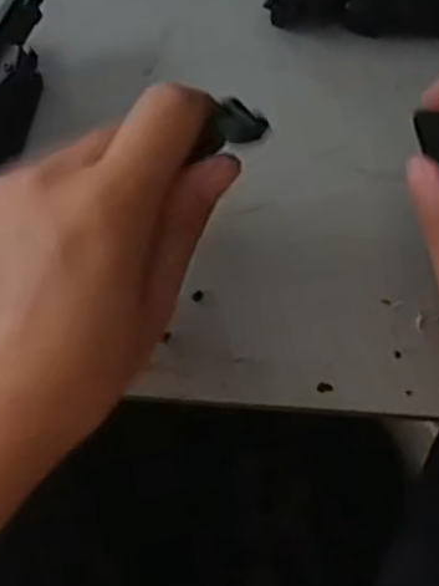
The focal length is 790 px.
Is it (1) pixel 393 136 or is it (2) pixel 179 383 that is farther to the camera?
(1) pixel 393 136

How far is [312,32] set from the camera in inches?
13.32

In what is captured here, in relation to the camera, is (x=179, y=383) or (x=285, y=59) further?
(x=285, y=59)

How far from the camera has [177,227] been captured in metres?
0.235

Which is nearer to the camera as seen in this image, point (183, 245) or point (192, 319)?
point (183, 245)

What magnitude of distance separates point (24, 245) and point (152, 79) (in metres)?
0.140

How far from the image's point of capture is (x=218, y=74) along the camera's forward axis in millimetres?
338

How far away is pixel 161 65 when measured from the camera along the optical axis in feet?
1.105

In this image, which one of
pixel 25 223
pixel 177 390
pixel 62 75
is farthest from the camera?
pixel 62 75

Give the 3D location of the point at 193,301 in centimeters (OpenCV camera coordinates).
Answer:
(-1.0, 0.3, 30.7)

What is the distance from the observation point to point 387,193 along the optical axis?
33.0 cm

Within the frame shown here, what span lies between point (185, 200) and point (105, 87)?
12.1cm

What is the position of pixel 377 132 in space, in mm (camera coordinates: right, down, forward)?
(66, -68, 332)

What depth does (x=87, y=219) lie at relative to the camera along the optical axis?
0.710 ft

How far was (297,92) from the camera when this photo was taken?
1.116ft

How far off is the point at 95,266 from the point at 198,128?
0.050 metres

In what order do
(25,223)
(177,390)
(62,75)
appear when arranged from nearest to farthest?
1. (25,223)
2. (177,390)
3. (62,75)

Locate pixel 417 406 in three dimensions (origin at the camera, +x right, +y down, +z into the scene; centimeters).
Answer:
(7.5, 4.3, 30.7)

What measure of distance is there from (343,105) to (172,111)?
0.446 ft

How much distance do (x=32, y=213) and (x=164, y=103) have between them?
0.161 ft

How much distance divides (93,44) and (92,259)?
0.155 metres

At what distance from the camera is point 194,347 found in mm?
302

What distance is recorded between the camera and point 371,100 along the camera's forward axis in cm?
33.8
